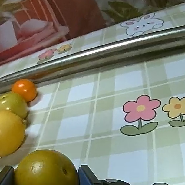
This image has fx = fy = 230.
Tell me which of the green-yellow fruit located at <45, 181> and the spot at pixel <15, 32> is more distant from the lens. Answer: the spot at pixel <15, 32>
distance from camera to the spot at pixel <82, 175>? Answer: ~12 centimetres
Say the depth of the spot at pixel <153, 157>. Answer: ~19 centimetres
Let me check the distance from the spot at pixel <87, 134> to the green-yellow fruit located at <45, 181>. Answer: ~13 centimetres
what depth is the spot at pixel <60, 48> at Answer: ~47 centimetres
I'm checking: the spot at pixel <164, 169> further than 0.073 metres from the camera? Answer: yes
